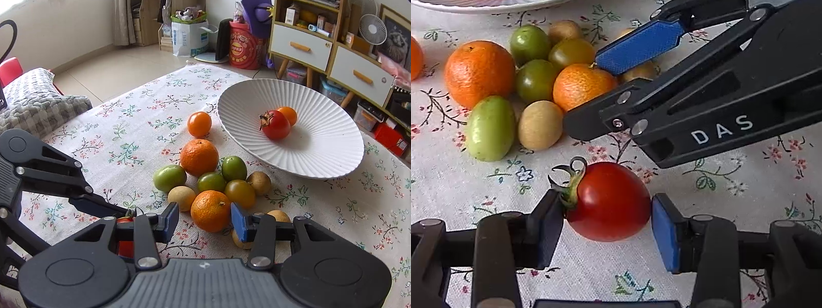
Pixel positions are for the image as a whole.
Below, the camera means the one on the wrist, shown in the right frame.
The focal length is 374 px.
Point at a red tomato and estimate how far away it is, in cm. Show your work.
Pixel: (607, 202)
Edge pixels: (597, 241), (627, 167)
Apparent span = √((627 - 597)² + (241 - 167)²) = 80 px
True span ≈ 3.2 cm
Distance from the camera = focal length × true span / apparent span = 374 × 3.2 / 80 = 15.0 cm
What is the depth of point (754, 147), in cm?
21.2
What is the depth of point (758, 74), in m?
0.099
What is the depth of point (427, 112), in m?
0.205
